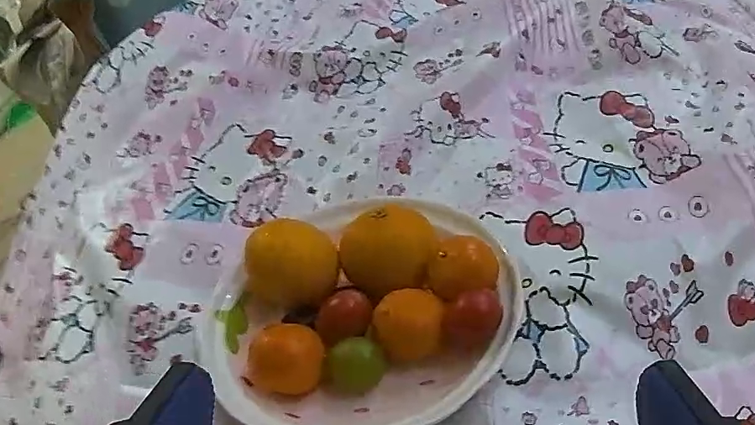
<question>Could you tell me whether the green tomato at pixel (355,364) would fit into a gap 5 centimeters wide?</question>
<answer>yes</answer>
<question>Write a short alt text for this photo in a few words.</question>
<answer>Assorted round fruit on a cartoon-print cloth</answer>
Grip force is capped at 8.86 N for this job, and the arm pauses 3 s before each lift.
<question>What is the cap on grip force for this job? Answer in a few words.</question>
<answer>8.86 N</answer>
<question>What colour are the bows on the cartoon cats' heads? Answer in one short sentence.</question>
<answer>The bows are red.</answer>
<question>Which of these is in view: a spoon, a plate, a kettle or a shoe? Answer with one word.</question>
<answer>Plate</answer>
